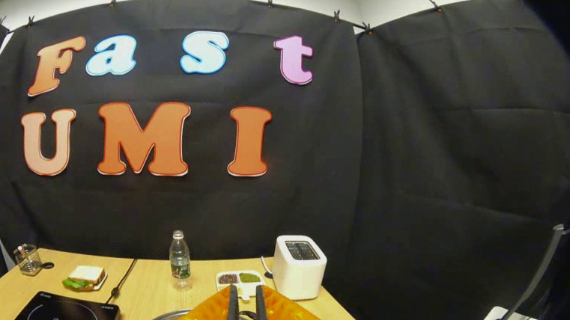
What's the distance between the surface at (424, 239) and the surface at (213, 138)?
approx 86.4cm
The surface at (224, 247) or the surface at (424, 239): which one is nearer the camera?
The surface at (424, 239) is nearer the lens.
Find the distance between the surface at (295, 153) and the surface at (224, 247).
Approximately 49.9cm.
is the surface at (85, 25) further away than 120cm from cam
no
